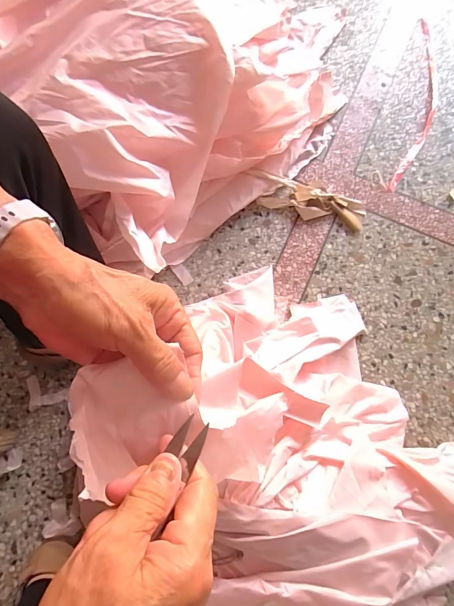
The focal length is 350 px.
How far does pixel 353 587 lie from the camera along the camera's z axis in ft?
1.569

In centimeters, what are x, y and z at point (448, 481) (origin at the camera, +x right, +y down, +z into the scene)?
(33.9, 27.3, 53.8)

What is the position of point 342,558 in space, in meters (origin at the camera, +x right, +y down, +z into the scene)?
(0.155, 0.345, 0.476)

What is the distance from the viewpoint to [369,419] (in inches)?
22.35

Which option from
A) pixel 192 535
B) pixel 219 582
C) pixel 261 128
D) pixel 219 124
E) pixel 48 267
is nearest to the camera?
pixel 192 535

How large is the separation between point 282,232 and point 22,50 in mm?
493

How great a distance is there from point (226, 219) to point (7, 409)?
503mm

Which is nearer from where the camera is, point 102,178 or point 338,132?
point 102,178

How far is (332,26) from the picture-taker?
0.783 meters

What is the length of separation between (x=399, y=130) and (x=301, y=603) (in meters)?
0.862

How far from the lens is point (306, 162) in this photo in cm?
72.5

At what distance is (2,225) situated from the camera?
21.0 centimetres

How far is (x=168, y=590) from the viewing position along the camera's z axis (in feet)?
0.519

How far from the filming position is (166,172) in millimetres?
548

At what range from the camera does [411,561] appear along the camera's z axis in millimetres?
502

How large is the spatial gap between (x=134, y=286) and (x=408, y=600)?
623 millimetres

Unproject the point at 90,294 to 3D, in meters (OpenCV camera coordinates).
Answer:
(-0.080, -0.005, 0.206)

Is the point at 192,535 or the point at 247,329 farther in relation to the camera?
the point at 247,329

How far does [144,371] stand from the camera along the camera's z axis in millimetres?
220

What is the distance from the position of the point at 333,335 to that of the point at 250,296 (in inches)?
6.08

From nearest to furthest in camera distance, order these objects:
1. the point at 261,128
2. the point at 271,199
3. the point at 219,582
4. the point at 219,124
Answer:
the point at 219,582 < the point at 219,124 < the point at 261,128 < the point at 271,199

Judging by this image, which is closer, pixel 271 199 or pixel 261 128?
pixel 261 128

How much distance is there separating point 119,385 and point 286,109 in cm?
57.4
